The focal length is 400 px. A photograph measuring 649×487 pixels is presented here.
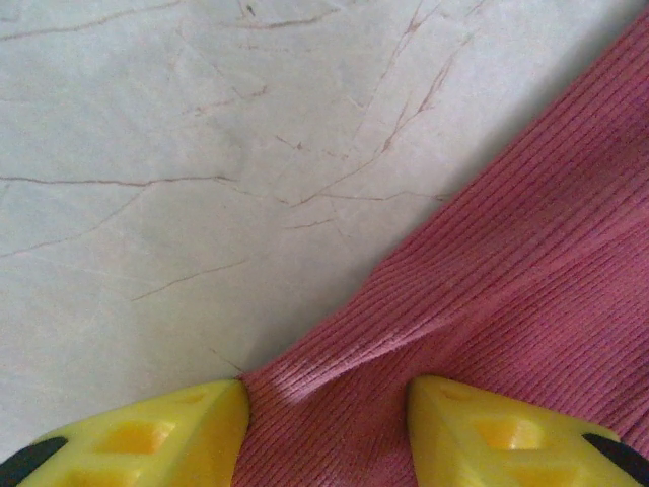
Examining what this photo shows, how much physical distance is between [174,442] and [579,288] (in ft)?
0.260

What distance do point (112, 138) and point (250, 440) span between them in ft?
0.223

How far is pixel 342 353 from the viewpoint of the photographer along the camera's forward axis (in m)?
0.078

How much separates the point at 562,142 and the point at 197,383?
86 millimetres

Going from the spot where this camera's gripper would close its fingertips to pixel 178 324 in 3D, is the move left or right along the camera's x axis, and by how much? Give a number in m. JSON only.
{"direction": "left", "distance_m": 0.029}

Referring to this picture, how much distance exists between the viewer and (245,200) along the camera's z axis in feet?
0.233

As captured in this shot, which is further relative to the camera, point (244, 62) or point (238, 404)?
point (238, 404)

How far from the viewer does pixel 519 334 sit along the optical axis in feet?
0.270

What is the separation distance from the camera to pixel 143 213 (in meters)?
0.071

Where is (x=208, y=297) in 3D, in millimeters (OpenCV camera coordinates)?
(-22, 10, 79)

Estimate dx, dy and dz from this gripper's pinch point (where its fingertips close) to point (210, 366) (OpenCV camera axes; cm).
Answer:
(-2.4, -0.9, -0.6)

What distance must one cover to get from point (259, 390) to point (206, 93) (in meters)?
0.060

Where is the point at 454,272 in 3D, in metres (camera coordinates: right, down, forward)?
(0.025, 0.005, 0.073)

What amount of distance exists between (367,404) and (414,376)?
0.039 ft

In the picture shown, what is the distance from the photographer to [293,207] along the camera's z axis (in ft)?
0.237

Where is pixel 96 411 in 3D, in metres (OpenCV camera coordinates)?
(-0.050, 0.038, 0.090)

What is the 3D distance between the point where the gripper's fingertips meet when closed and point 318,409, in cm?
0.8

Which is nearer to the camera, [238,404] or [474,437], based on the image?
[474,437]

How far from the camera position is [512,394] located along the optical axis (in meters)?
0.088

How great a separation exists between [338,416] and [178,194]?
57 mm

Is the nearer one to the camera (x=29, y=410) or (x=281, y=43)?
(x=281, y=43)

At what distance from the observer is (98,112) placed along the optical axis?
0.063 meters

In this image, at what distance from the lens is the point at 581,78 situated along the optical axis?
65 mm

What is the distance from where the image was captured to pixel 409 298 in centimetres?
7.4
